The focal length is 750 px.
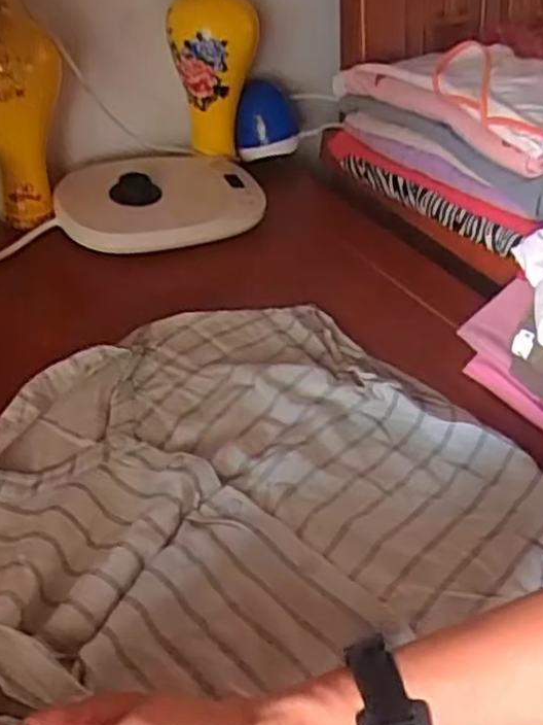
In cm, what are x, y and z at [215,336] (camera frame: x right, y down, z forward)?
(-5.2, -2.4, 69.9)

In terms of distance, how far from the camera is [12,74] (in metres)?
0.69

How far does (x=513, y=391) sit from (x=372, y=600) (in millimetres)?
248

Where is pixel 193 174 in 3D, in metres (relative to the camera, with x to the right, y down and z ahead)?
(-0.084, -0.204, 0.834)

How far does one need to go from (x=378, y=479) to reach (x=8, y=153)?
0.48 metres

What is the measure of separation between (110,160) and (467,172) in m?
0.38

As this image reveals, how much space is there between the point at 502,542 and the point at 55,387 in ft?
1.23

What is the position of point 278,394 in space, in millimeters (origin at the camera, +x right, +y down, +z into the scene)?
(6, 28, 633)

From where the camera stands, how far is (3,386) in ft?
2.44

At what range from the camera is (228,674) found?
1.496ft

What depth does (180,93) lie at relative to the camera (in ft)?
2.77

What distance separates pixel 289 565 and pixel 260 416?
0.15 meters

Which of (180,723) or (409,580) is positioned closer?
(180,723)

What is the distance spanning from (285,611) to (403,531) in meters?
0.11

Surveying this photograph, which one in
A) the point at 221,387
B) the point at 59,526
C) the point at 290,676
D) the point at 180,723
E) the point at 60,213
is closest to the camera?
the point at 180,723

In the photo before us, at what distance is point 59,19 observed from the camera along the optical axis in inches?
31.31

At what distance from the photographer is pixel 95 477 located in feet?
1.80

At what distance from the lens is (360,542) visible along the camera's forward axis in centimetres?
53.5

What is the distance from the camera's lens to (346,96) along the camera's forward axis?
2.793 feet

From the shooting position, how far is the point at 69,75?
736 mm

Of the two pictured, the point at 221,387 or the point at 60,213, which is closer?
the point at 221,387

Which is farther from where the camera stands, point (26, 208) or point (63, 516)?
point (26, 208)

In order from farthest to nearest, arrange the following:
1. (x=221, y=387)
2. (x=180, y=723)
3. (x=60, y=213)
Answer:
(x=60, y=213), (x=221, y=387), (x=180, y=723)
